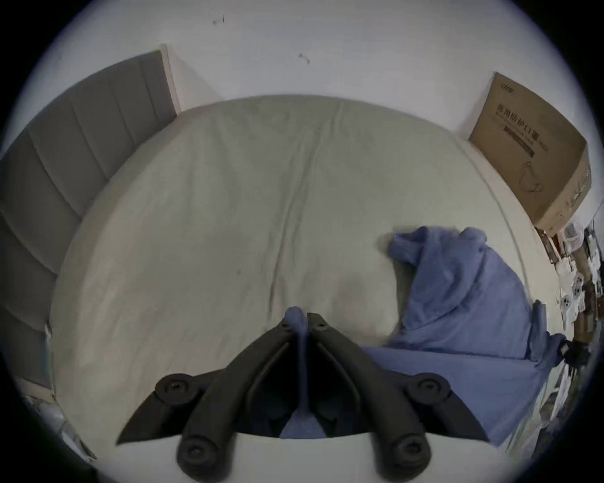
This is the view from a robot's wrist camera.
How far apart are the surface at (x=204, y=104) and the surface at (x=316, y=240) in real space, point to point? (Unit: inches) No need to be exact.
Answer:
34 inches
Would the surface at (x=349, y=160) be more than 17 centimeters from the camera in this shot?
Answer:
yes
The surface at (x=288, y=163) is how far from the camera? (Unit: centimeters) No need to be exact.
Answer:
27 centimeters
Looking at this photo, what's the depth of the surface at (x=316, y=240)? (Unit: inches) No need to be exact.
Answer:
8 inches
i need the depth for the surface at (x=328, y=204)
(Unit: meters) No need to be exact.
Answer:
0.22 meters
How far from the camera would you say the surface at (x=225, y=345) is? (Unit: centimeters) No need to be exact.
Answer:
13 centimeters
